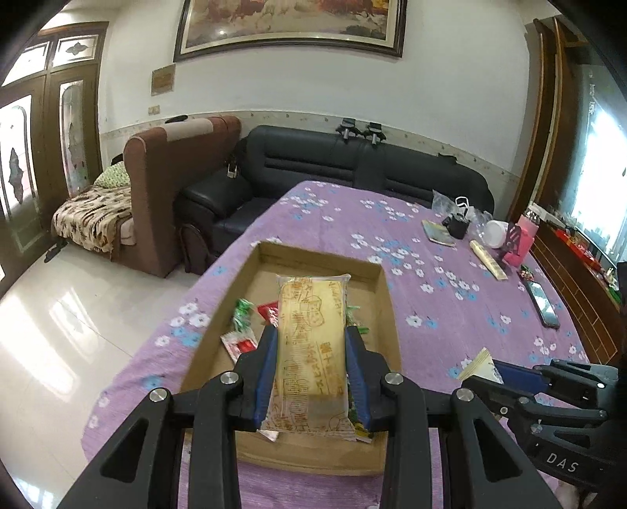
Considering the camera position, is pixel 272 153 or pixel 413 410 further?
pixel 272 153

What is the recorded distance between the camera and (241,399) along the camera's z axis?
2.80 inches

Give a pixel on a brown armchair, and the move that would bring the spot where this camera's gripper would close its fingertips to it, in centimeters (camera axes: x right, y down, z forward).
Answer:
(176, 184), offset (-76.0, -52.3, 103.0)

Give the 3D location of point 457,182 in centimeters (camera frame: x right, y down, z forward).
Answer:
(101.2, -60.2, 134.6)

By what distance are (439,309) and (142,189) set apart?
4.329ft

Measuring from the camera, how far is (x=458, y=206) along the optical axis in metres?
1.23

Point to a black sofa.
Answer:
(353, 165)

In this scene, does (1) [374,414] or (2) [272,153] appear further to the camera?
(2) [272,153]

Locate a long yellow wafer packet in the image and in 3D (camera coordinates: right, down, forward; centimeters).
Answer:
(312, 337), at (0.1, 3.4, 11.8)

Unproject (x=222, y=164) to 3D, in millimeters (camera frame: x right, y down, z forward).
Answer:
(-627, -756, 1521)

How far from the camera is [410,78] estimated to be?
1.18 m

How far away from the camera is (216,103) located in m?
1.53

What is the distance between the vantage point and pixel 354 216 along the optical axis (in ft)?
1.96

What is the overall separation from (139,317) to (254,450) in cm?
132.7

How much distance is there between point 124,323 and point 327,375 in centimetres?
145.2

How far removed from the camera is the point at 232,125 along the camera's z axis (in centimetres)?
149.0

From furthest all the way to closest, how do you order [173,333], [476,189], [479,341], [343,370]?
[476,189] → [479,341] → [173,333] → [343,370]

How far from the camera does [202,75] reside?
4.516 ft

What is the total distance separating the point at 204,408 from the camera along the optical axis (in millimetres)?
61

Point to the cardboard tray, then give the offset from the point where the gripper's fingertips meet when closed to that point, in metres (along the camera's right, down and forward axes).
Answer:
[382,298], offset (0.104, 0.006, 0.204)

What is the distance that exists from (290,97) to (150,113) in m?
1.48
